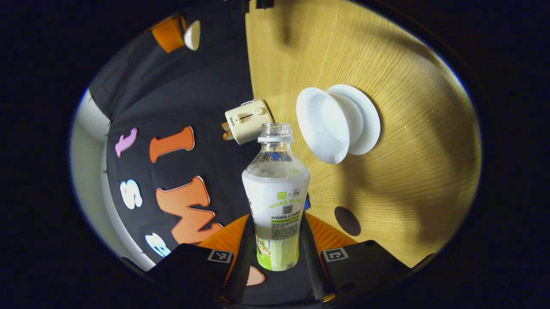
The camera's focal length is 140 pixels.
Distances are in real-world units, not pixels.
The vector from pixel (325, 170) to pixel (380, 201) has a length of 0.141 metres.
The actual distance between pixel (310, 204) and pixel (285, 57) is close to 0.494 metres.
From the camera's viewpoint, the closer of pixel (325, 170) and pixel (380, 201) is pixel (380, 201).
Looking through the camera, pixel (310, 204) is about 0.453 metres away.
Measured in 3D, the distance from pixel (380, 186) to pixel (232, 194) is 0.520 metres.
Of pixel (239, 101) and pixel (285, 57), the one in front from the camera's view is pixel (285, 57).
